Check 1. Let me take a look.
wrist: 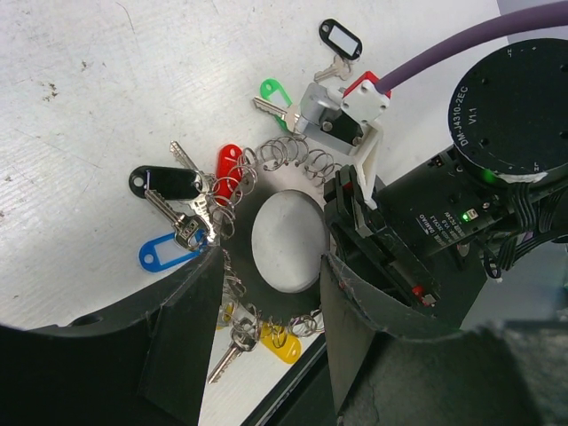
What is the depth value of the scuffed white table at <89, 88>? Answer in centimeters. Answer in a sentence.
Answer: The range from the camera to the scuffed white table at <89, 88> is 21.6 centimetres.
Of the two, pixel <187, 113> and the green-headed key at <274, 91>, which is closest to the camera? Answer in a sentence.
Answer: Of pixel <187, 113> and the green-headed key at <274, 91>, the lower depth value goes to pixel <187, 113>.
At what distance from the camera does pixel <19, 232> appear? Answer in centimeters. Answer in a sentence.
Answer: Judging by eye, pixel <19, 232> is 19.4 centimetres from the camera.
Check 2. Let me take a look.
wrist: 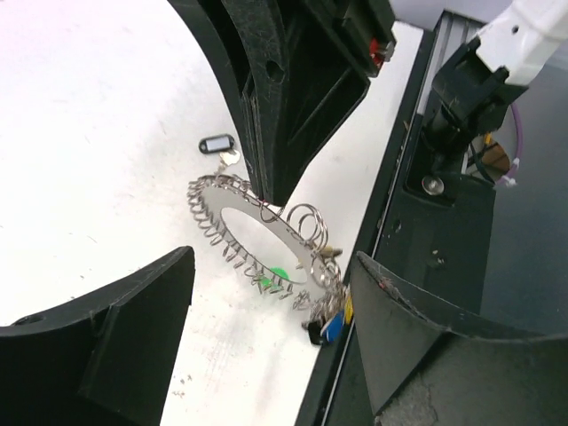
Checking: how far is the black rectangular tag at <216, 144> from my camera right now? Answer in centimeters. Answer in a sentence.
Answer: The estimated depth of the black rectangular tag at <216, 144> from the camera is 46.6 centimetres.
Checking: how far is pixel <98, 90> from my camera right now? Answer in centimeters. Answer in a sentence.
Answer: In this image, the depth of pixel <98, 90> is roughly 50.1 centimetres.
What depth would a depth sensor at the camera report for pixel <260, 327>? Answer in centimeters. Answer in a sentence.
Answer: The distance between the camera and pixel <260, 327> comes out to 37.6 centimetres.
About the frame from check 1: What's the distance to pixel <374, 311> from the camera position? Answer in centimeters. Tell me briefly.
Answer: The depth of pixel <374, 311> is 8.3 centimetres.
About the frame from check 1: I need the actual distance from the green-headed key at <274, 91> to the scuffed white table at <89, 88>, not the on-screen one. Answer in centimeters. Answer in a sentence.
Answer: The segment joining the green-headed key at <274, 91> and the scuffed white table at <89, 88> has a length of 14.0 centimetres.
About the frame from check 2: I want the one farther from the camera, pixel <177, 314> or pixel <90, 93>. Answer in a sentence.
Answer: From the camera's viewpoint, the farther of pixel <177, 314> and pixel <90, 93> is pixel <90, 93>.
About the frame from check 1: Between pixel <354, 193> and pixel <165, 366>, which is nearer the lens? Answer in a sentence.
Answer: Of pixel <354, 193> and pixel <165, 366>, the one nearer the lens is pixel <165, 366>.
